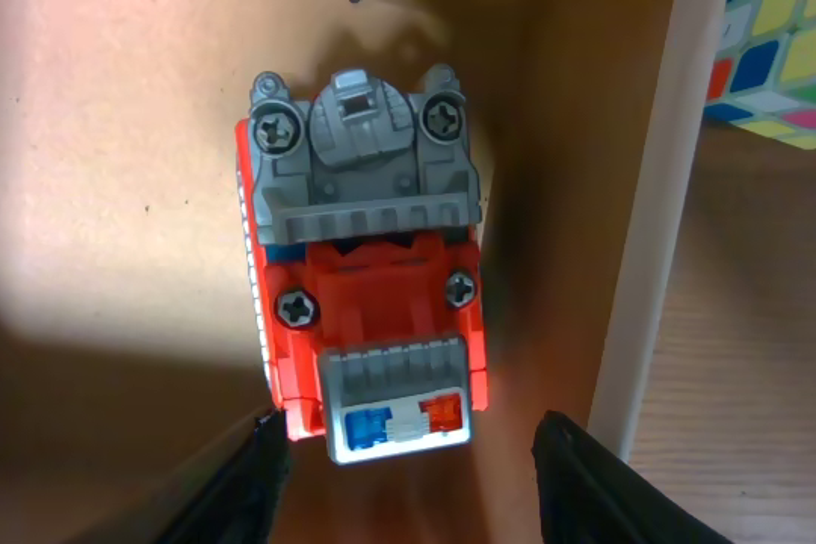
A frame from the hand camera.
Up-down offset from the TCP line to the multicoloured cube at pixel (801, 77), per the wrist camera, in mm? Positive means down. -63
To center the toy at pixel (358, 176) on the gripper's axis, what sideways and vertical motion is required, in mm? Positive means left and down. (+12, -42)
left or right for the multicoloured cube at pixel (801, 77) right
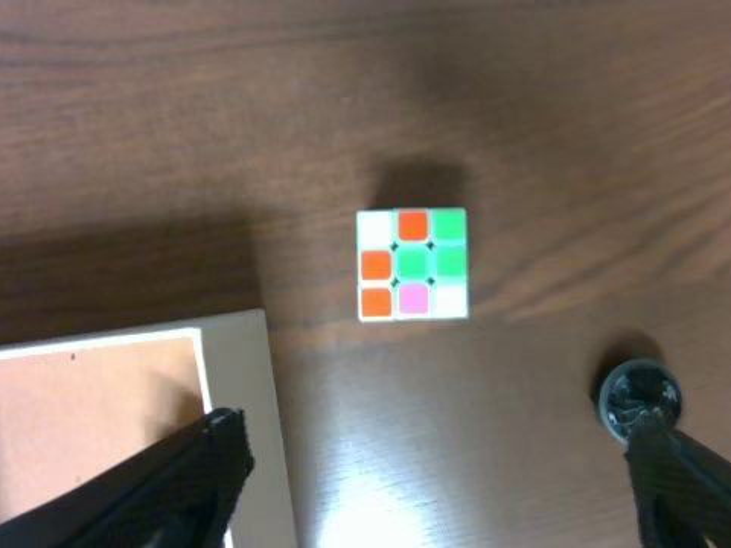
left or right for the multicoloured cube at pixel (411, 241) left
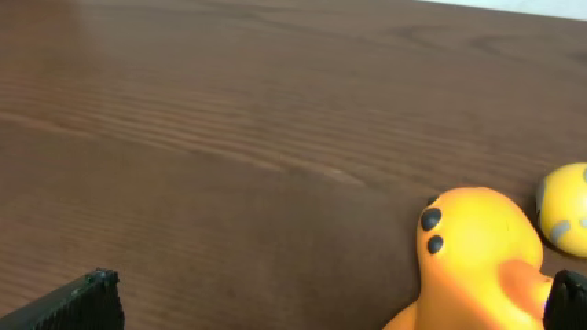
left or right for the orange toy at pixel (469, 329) right
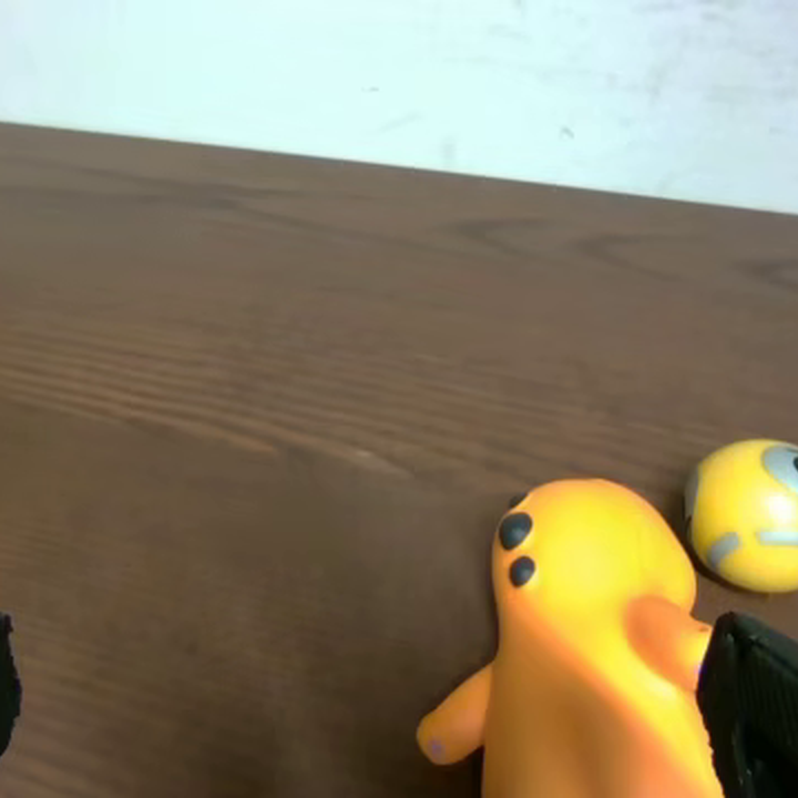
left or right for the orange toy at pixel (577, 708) right
